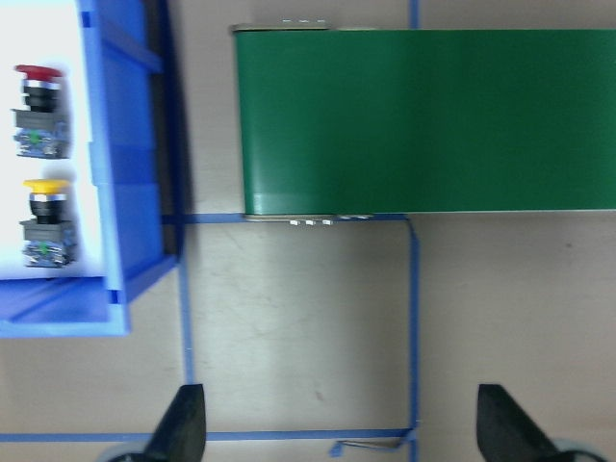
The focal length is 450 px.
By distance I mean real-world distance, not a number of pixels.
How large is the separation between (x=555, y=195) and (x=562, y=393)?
0.238 meters

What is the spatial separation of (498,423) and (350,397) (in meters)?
0.375

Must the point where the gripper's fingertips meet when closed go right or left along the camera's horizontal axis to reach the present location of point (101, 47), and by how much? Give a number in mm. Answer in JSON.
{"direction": "left", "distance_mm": 154}

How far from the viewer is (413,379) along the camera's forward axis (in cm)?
48.0

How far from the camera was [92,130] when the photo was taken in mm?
302

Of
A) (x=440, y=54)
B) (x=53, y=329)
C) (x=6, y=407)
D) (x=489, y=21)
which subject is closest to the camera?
(x=53, y=329)

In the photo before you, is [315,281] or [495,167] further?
[315,281]

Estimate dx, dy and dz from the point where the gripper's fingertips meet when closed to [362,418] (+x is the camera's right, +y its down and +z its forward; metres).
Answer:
(0.044, 0.144, 0.326)

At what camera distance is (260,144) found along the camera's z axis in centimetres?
37.5

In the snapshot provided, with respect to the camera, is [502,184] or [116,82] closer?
[116,82]

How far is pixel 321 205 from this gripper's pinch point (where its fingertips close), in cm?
23.7

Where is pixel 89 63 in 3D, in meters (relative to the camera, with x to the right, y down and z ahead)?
(-0.146, -0.113, 0.296)

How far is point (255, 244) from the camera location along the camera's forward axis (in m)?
0.458

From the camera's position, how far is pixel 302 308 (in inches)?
18.44

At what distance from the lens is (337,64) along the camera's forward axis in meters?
0.367

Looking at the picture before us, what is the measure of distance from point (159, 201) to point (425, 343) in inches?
12.30

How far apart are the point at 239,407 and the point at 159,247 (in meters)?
0.193

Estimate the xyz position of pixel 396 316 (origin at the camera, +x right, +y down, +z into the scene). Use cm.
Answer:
(9.0, 8.8, 47.1)

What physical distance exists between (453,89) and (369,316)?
237 mm

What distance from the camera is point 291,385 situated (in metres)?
0.480

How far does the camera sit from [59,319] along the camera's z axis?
334 millimetres

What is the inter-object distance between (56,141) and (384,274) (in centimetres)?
33.1

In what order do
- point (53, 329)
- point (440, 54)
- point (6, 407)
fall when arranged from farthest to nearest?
1. point (6, 407)
2. point (440, 54)
3. point (53, 329)

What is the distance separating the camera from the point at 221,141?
1.450 feet

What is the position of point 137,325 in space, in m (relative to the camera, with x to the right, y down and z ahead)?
(-0.182, 0.098, 0.469)

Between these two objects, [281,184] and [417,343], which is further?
[417,343]

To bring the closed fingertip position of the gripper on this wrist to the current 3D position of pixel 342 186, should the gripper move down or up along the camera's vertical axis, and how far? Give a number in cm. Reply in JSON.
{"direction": "up", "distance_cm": 9.7}
